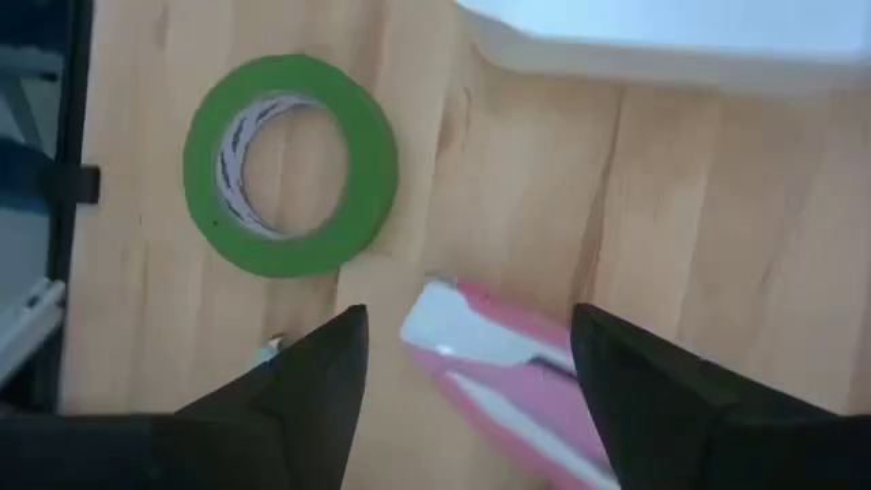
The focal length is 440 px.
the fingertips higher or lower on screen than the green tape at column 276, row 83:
Lower
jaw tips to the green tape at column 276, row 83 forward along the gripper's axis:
155 mm
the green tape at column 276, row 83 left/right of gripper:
Left
